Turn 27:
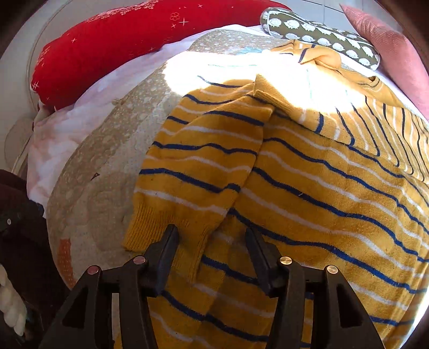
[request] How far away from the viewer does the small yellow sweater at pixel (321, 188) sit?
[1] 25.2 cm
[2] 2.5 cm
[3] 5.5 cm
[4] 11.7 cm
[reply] 4
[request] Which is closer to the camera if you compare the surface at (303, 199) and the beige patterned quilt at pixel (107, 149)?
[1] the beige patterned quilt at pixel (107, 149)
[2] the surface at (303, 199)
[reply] 2
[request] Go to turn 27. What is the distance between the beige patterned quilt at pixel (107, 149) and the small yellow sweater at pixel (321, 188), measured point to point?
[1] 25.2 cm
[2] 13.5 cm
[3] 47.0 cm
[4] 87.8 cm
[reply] 1
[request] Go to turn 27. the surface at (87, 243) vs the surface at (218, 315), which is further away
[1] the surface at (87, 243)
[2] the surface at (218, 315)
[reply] 1
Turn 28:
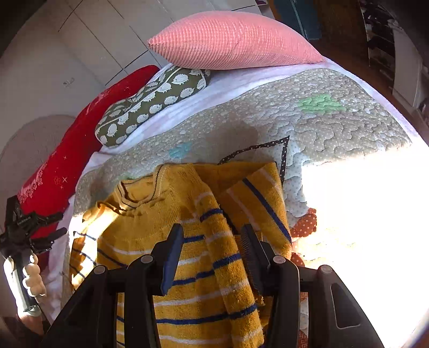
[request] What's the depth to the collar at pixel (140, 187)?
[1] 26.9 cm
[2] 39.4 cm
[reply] 1
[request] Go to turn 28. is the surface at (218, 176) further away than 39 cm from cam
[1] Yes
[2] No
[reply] 2
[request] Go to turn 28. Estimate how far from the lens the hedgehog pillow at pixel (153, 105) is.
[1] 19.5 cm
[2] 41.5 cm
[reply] 2
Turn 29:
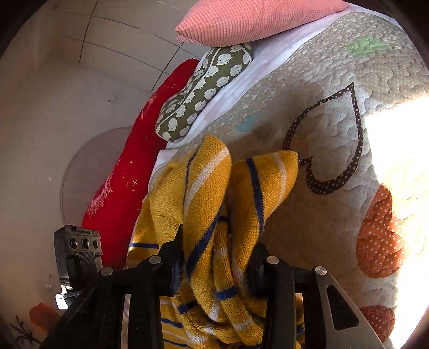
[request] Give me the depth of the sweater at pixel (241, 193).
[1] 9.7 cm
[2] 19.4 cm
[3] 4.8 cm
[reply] 1
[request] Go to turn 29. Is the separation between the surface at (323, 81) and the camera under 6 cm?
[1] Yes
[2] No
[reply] 2
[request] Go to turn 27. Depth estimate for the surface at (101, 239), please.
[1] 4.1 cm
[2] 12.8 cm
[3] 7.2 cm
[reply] 2
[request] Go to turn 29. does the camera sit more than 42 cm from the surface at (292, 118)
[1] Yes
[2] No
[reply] 2
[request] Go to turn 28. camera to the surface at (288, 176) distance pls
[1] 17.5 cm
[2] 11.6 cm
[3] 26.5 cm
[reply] 1
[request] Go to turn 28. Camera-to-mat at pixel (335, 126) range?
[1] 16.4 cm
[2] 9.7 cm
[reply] 1
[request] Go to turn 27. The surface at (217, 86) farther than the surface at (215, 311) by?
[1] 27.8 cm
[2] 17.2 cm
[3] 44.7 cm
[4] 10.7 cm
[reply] 4
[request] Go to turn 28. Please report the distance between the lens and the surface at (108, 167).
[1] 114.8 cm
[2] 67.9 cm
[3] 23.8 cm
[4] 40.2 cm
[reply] 4
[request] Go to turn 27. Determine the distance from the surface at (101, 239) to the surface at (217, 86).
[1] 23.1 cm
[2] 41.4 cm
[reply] 1
